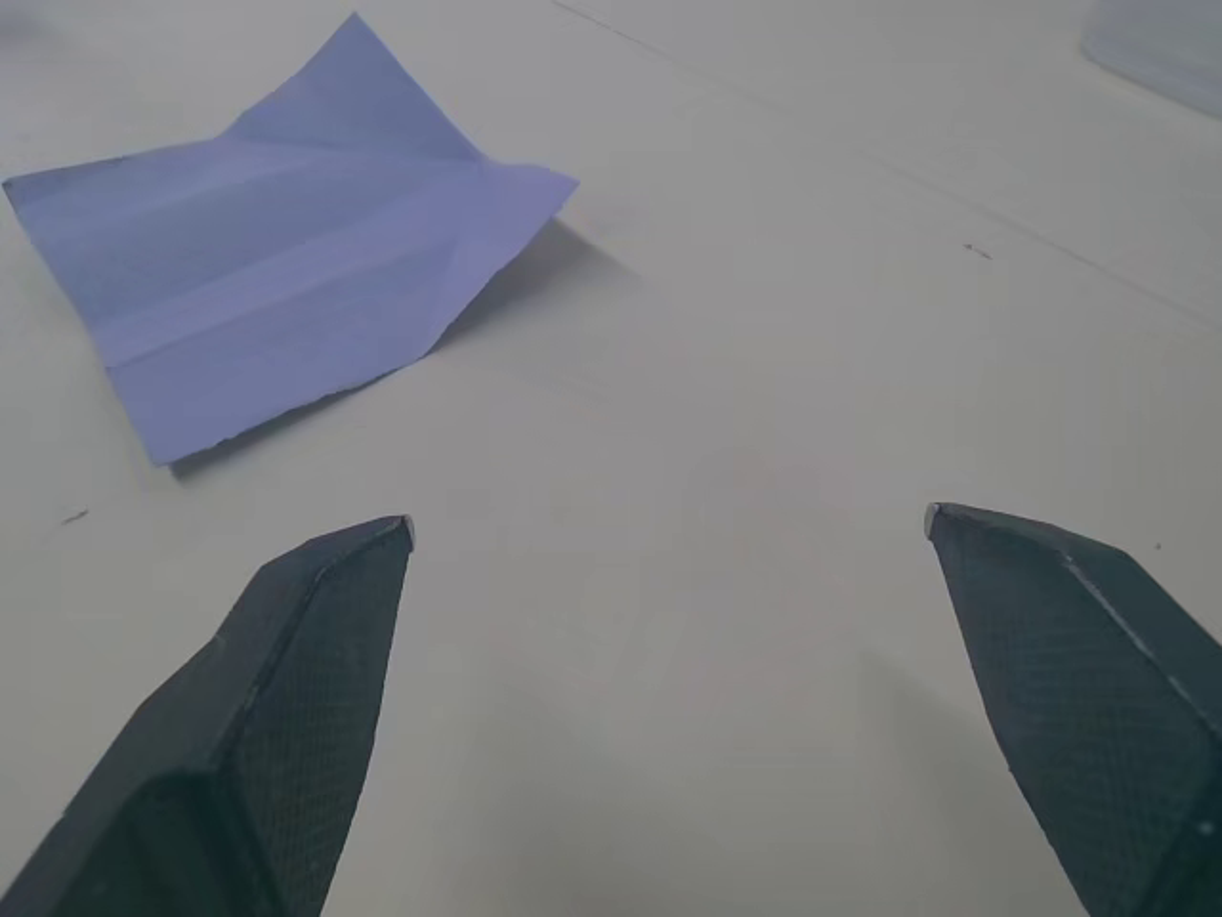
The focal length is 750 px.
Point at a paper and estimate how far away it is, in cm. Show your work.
Position in the image: (252, 272)
Opposite edges: (88, 329), (473, 146)
Size in pixels = sqrt((473 - 88)^2 + (329 - 146)^2) = 426 px
Physical size ≈ 13.1 cm
Depth = focal length * physical size / size in pixels = 750 * 13.1 / 426 = 23.1 cm
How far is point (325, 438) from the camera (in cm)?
18.8
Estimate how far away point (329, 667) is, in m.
0.074
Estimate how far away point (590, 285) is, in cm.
23.0
